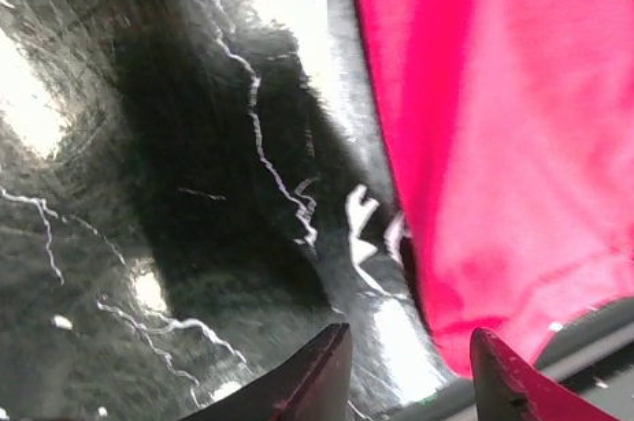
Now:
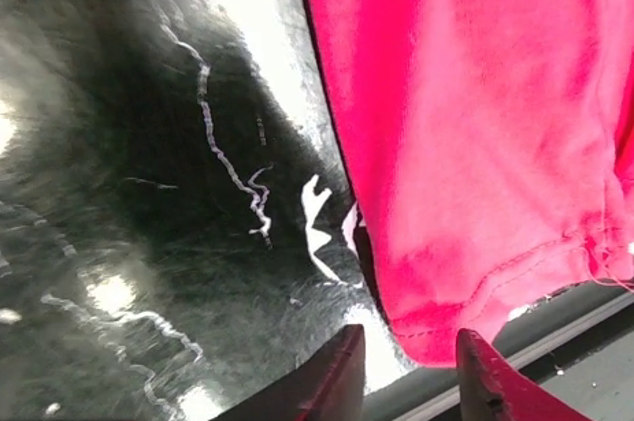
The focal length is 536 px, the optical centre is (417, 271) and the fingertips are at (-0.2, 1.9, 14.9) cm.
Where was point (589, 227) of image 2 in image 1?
out of view
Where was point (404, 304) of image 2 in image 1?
[447, 315]
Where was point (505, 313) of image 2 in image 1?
[550, 326]
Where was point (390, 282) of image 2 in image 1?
[434, 293]
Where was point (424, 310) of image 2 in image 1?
[467, 321]
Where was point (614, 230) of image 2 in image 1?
out of view
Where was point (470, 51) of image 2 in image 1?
[522, 61]
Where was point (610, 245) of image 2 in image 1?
out of view
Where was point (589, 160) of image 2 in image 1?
out of view
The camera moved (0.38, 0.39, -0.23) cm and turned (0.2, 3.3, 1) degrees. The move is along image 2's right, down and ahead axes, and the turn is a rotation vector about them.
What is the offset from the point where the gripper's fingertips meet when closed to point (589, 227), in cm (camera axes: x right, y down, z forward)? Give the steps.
In image 1: out of view, so can't triangulate
Estimated depth: about 18.1 cm
Right of the camera = (x - centre x) * depth / focal length = (589 - 417) * 18.1 / 536 = 5.8 cm
Down from the camera = (y - centre y) * depth / focal length = (227 - 271) * 18.1 / 536 = -1.5 cm
From the fingertips = (right, down, depth) - fingertips = (5.8, -1.5, 18.1) - (-0.2, 1.9, 14.9) = (6.0, -3.4, 3.2) cm
Would closing now pinch that exact spot? no
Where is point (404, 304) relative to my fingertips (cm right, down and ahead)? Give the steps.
In image 1: (447, 315)
Lens distortion: small
Without the rotation = (447, 315) rotated by (-0.2, -3.3, -1) degrees = (417, 317)
Parallax in x = 417 - 404 = 13 px
Pixels from centre = 417 - 417 = 0 px
Depth = (focal length * move right - pixels from centre * move ahead) / parallax = (536 * 0.38 - 0 * (-0.23)) / 13 = (203.68 - 0) / 13 = 203.68 / 13 = 15.7 cm
Right of the camera = (x - centre x) * depth / focal length = (404 - 417) * 15.7 / 536 = -0.4 cm
Down from the camera = (y - centre y) * depth / focal length = (304 - 271) * 15.7 / 536 = 1.0 cm
From the fingertips = (right, down, depth) - fingertips = (-0.4, 1.0, 15.7) - (-0.2, 1.9, 14.9) = (-0.2, -0.9, 0.8) cm
Would closing now pinch that exact spot? maybe
